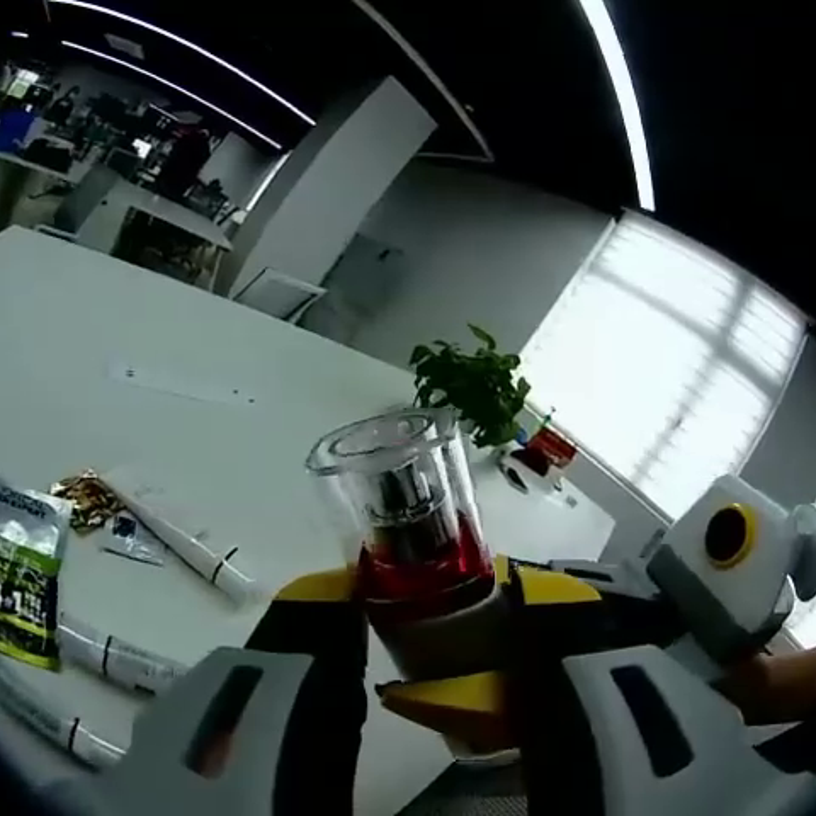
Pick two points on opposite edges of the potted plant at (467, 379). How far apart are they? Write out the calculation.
Real size ≈ 34.4 cm
Endpoints: (422, 345), (515, 414)
Apparent size = sqrt((515 - 422)^2 + (414 - 345)^2) = 116 px
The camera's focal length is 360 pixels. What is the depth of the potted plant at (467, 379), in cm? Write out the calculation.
Distance from the camera = focal length * real size / apparent size = 360 * 34.4 / 116 = 106.8 cm
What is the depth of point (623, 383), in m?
2.263
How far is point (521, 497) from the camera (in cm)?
105.9
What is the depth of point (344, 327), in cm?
346.2
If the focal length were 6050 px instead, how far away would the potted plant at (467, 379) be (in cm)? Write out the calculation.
Distance from the camera = focal length * real size / apparent size = 6050 * 34.4 / 116 = 1794.1 cm
